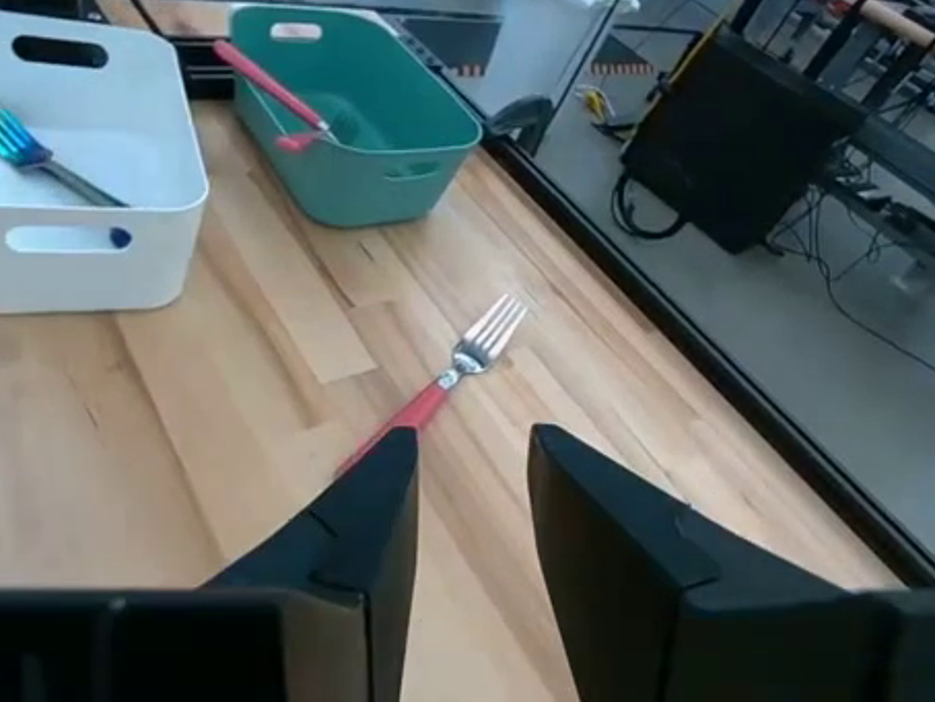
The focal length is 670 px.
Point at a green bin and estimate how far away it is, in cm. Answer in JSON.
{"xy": [351, 114], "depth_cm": 61.9}
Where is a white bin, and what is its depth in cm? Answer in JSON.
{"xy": [62, 157], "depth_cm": 45.9}
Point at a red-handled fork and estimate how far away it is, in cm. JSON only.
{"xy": [433, 390], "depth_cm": 41.7}
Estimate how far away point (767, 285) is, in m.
2.445
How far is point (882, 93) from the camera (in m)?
2.443
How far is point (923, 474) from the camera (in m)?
1.976
